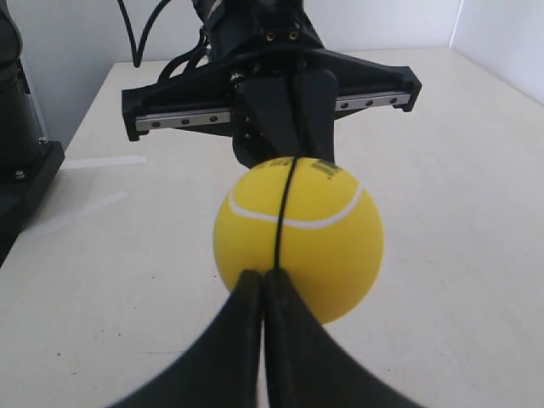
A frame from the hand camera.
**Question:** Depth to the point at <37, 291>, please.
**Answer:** 35.2 cm

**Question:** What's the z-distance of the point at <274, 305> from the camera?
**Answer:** 9.4 cm

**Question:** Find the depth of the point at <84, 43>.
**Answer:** 79.7 cm

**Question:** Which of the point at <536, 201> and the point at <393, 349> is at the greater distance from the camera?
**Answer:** the point at <536, 201>

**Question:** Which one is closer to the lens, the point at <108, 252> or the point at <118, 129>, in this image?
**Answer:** the point at <108, 252>

